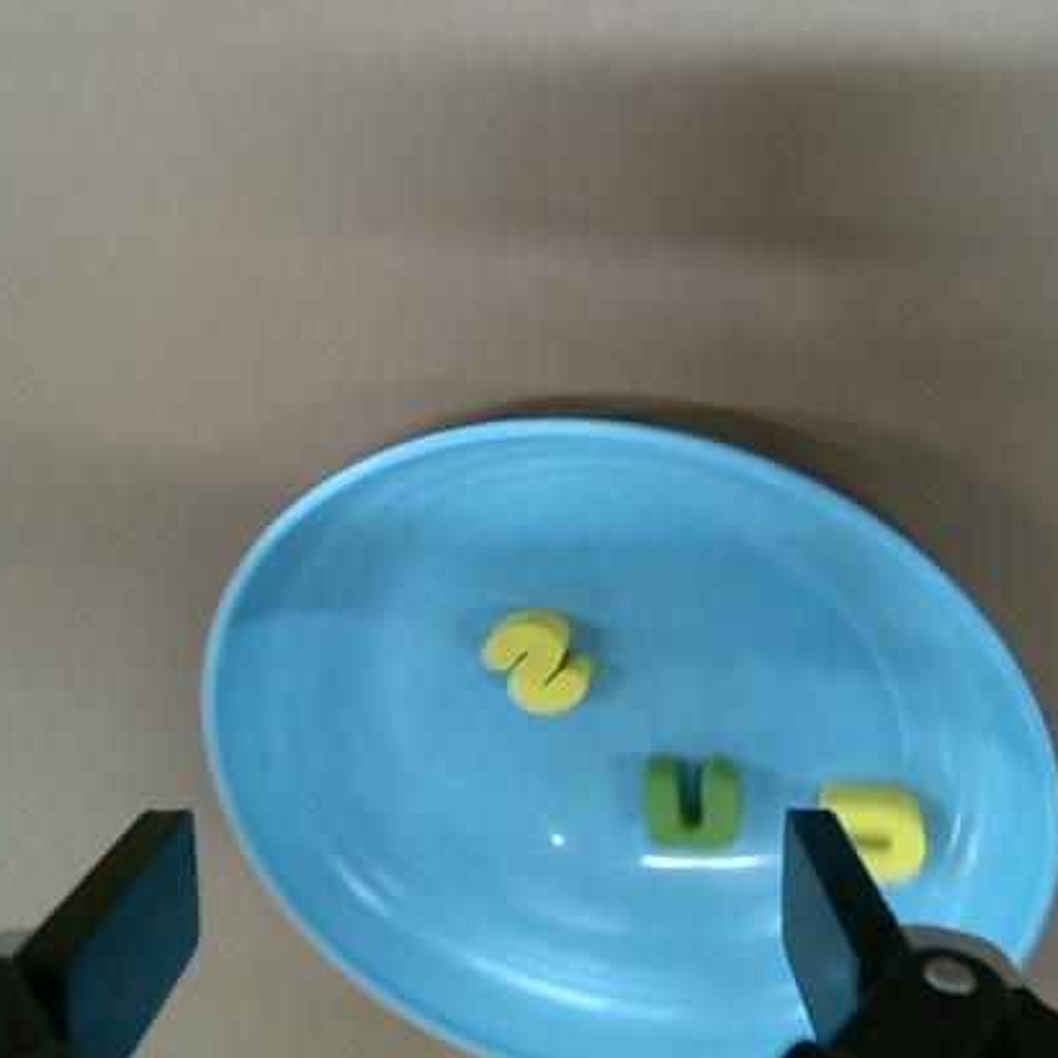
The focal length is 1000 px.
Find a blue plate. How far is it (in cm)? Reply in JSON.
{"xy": [454, 840], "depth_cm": 27.0}
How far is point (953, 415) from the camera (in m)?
0.197
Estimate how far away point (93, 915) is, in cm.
11.9
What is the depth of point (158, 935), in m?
0.135
